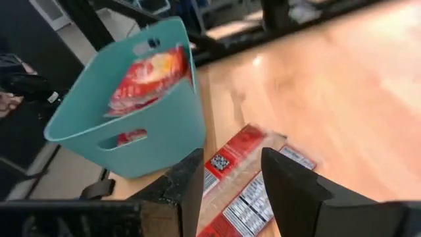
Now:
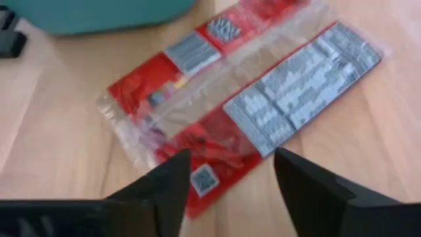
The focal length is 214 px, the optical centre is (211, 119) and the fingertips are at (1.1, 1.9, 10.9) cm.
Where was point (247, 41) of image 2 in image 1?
[233, 168]
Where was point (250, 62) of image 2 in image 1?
[235, 182]
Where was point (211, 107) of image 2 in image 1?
[216, 214]
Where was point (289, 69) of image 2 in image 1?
[257, 184]
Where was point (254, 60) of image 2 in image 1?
[237, 180]
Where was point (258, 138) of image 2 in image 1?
[245, 230]
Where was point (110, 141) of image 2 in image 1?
out of view
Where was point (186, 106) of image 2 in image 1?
[203, 215]
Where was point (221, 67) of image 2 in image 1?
[219, 188]
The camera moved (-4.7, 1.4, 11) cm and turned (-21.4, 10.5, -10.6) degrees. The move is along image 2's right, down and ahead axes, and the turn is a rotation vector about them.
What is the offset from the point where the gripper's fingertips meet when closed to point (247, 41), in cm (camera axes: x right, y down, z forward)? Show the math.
Match in image 1: (233, 168)
Lens distortion: small
Corrected for the turn = (233, 168) rotated by (21.4, -10.5, 10.6) degrees = (192, 87)
Shift in x = 192 − 247 = -55 px
Pixels from centre = 192 − 211 = -19 px
Depth = (focal length × move right − pixels from centre × move ahead) ÷ shift = (214 × (-4.7) − (-19) × 11) ÷ (-55) = (-1005.8 − (-209)) ÷ (-55) = -796.8 ÷ (-55) = 14.5 cm
Right of the camera = (x − centre x) × depth ÷ focal length = (247 − 211) × 14.5 ÷ 214 = 2.4 cm
Down from the camera = (y − centre y) × depth ÷ focal length = (41 − 119) × 14.5 ÷ 214 = -5.3 cm
From the fingertips = (right, down, depth) − fingertips = (2.4, -5.3, 14.5) − (1.1, 1.9, 10.9) = (1.3, -7.2, 3.6) cm
Between the fingers? no
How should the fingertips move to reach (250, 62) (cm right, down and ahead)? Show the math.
Match in image 1: (235, 182)
Lens distortion: small
Corrected for the turn = (235, 182) rotated by (21.4, -10.5, 10.6) degrees = (191, 100)
Shift in x = 191 − 250 = -59 px
Pixels from centre = 191 − 211 = -20 px
Depth = (focal length × move right − pixels from centre × move ahead) ÷ shift = (214 × (-4.7) − (-20) × 11) ÷ (-59) = (-1005.8 − (-220)) ÷ (-59) = -785.8 ÷ (-59) = 13.3 cm
Right of the camera = (x − centre x) × depth ÷ focal length = (250 − 211) × 13.3 ÷ 214 = 2.4 cm
Down from the camera = (y − centre y) × depth ÷ focal length = (62 − 119) × 13.3 ÷ 214 = -3.5 cm
From the fingertips = (right, down, depth) − fingertips = (2.4, -3.5, 13.3) − (1.1, 1.9, 10.9) = (1.3, -5.4, 2.4) cm
Between the fingers? no
